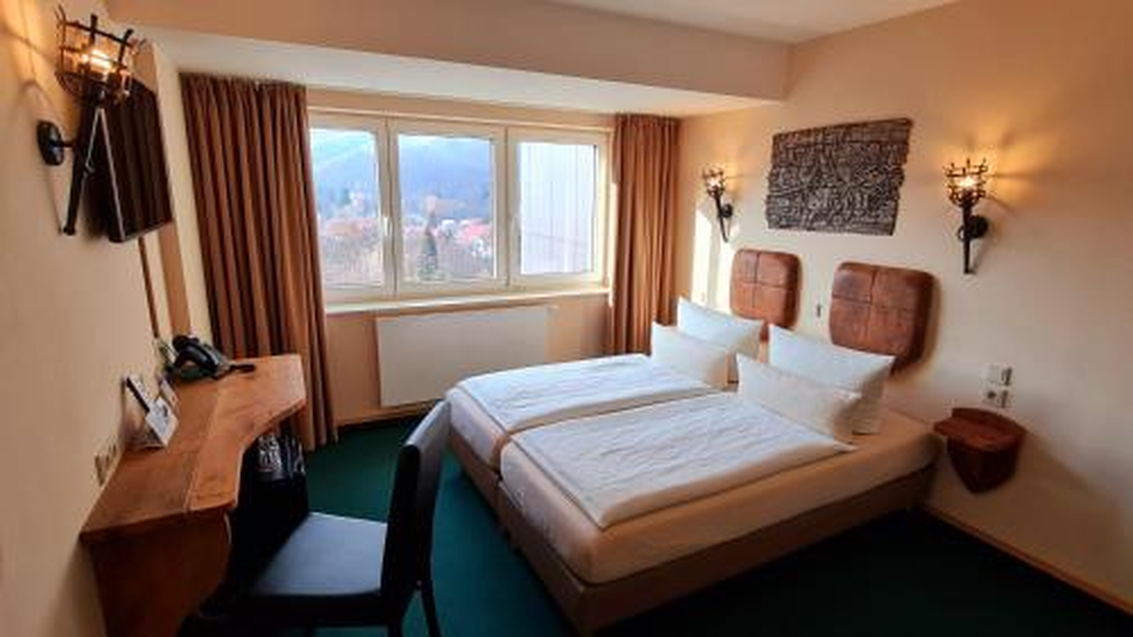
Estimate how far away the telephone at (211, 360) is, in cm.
234.7
